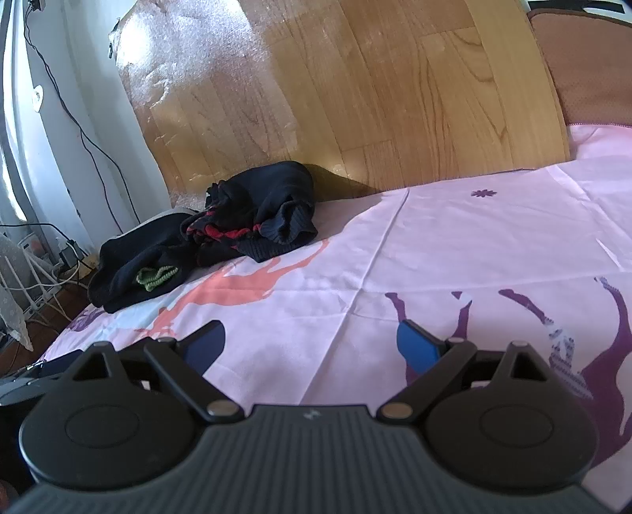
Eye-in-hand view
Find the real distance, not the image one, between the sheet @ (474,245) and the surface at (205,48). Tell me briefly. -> approx 0.543 m
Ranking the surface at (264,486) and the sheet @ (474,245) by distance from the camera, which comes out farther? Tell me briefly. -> The sheet @ (474,245) is more distant.
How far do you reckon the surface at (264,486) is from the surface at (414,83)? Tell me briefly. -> It comes to 0.442 m.
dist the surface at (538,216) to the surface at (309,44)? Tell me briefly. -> Looks like 0.384 m.
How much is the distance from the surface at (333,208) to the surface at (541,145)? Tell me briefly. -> ~0.337 m
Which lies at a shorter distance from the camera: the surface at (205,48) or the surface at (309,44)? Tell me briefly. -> The closer one is the surface at (309,44).
